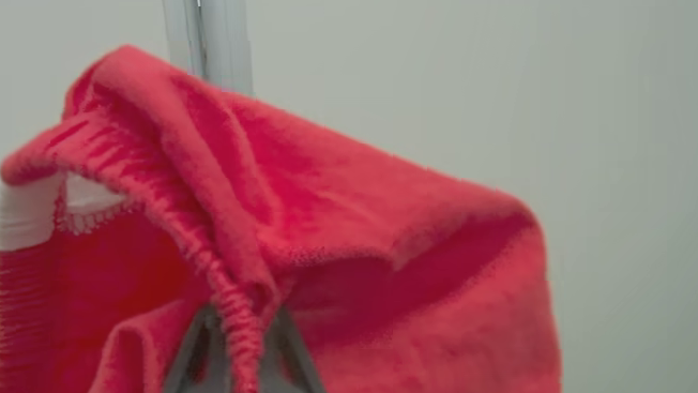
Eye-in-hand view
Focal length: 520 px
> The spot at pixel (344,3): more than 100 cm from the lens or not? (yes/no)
No.
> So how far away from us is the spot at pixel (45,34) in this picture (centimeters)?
The camera is 40.2 cm from the spot at pixel (45,34).
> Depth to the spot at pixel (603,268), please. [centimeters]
73.6 cm, roughly.
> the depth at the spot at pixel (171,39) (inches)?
Maybe 17.8 in.
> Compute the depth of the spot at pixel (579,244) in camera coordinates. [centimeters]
Its depth is about 70.9 cm.
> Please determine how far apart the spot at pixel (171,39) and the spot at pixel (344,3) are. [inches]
Straight line: 6.3 in.
